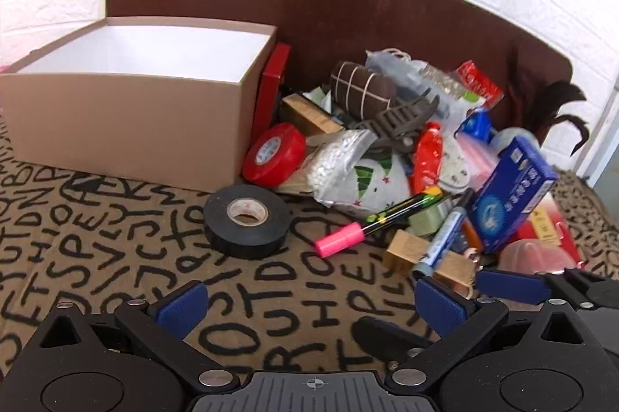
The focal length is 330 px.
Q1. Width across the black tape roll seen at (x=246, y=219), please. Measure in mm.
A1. Approximately 76 mm.

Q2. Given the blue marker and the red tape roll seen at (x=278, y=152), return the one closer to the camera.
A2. The blue marker.

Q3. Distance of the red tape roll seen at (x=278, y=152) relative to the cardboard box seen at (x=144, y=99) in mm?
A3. Approximately 142 mm.

